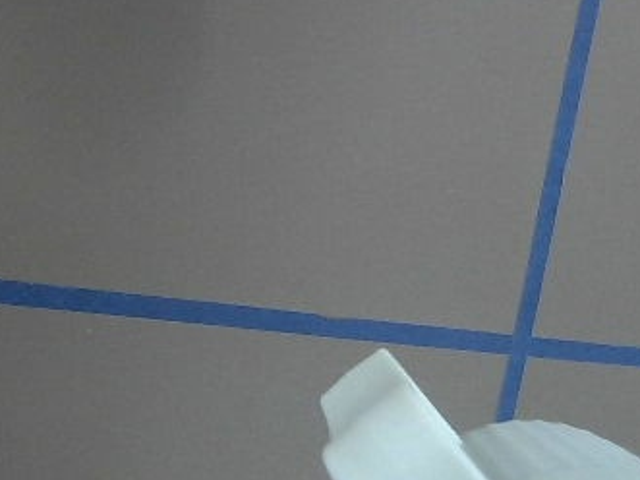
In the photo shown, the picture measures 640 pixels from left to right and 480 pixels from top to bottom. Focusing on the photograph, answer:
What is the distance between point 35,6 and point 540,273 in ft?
0.82

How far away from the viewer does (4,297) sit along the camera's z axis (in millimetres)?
360

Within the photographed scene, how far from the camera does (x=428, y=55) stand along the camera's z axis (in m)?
0.39

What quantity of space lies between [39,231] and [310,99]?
12.2 centimetres

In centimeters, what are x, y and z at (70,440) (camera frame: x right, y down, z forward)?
(-10.4, 8.4, 37.9)

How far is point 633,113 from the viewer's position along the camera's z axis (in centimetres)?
42.0

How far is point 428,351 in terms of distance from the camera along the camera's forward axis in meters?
0.41

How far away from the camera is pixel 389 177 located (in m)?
0.39

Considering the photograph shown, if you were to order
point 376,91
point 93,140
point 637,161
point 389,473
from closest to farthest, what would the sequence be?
1. point 389,473
2. point 93,140
3. point 376,91
4. point 637,161

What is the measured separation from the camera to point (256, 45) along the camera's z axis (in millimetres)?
367

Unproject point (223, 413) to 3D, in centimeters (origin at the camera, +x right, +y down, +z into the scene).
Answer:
(-4.2, 7.6, 39.4)

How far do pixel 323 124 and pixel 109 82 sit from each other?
9.0 cm

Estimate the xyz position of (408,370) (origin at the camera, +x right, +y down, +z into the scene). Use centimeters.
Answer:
(4.1, 6.0, 41.4)

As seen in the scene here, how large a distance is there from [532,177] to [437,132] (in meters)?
0.05

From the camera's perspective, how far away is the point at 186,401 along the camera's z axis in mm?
389

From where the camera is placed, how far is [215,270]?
0.38 m

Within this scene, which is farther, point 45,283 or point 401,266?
point 401,266

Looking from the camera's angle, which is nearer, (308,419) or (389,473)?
(389,473)

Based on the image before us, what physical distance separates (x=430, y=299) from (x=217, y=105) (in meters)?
0.13

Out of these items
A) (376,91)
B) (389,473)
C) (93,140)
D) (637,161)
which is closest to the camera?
(389,473)

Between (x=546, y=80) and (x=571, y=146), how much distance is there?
0.03m

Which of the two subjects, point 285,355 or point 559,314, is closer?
point 285,355

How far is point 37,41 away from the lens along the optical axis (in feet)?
1.13
